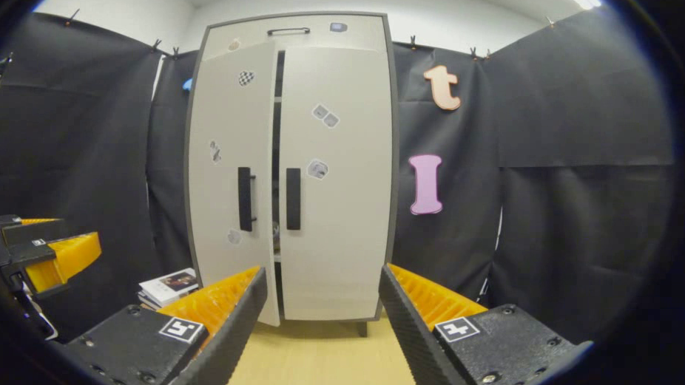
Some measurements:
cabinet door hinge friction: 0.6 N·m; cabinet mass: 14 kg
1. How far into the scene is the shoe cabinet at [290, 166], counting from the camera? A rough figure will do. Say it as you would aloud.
Four hundred eighty-three millimetres
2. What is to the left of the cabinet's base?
a stack of books or magazines
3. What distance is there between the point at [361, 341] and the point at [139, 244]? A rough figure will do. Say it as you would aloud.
One thousand ninety-five millimetres
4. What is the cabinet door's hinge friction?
The cabinet door's hinge friction is 0.6 N·m.
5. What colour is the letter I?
pink-purple
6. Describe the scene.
A tall pale cabinet with two dark handles and several stickers stands in front of black fabric, with its left door slightly open. Letter shapes hang on the fabric to the right, and some books or magazines lie at the lower left. Black and orange gripper fingers reach in from the bottom of the view.
